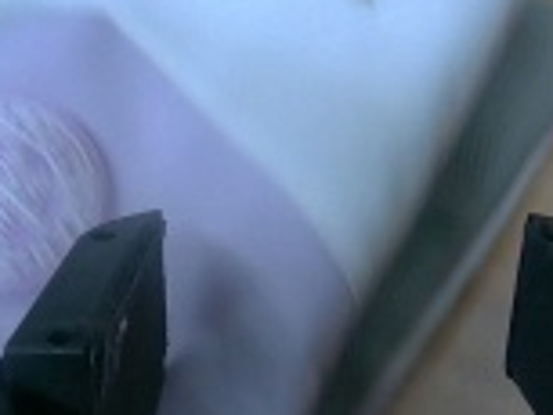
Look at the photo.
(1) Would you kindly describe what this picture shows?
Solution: Two dark gripper fingers are seen in front of a pale purple and whitish surface with a round, streaky whitish patch at the left, beside a dark grey diagonal band and a brownish area.
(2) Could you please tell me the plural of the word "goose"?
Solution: Geese
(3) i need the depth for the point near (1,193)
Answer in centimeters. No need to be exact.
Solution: 9
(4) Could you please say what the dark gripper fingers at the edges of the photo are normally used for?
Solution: Grasping and holding objects
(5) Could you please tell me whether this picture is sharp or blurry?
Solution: The picture is quite blurry, with little fine detail visible.
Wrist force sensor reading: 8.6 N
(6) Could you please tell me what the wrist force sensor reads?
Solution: The wrist force sensor reads 8.6 N.
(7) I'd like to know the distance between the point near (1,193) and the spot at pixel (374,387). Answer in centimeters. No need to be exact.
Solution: 9
